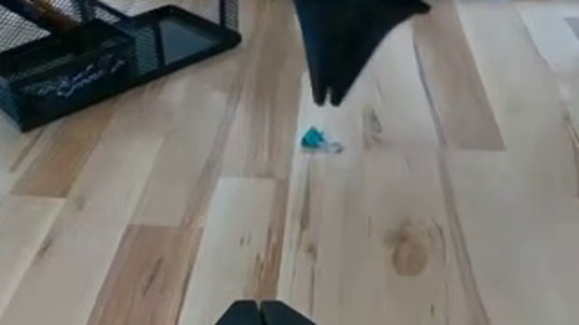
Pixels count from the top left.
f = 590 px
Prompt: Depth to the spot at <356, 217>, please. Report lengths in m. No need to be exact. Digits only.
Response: 0.33

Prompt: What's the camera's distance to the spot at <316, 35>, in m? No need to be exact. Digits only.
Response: 0.31

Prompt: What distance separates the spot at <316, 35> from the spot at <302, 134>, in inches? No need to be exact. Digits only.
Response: 4

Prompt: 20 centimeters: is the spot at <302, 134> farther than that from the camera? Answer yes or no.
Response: Yes

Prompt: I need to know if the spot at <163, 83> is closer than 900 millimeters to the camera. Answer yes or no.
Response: Yes

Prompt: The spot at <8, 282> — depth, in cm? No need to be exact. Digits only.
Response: 28

